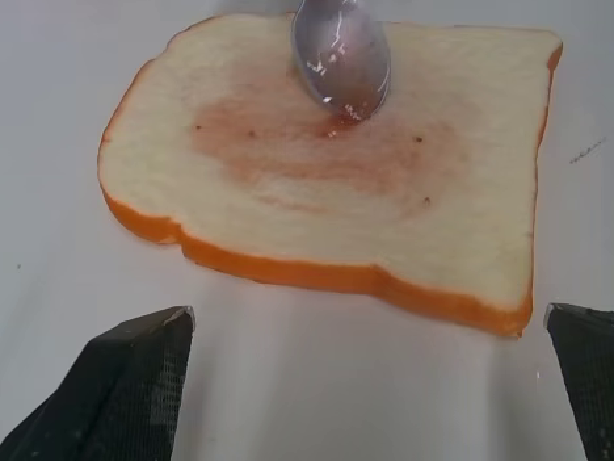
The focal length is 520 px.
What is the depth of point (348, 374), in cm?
13.1
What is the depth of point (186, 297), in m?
0.146
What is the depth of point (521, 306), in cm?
12.8
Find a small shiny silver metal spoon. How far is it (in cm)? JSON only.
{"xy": [340, 50], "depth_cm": 16.2}
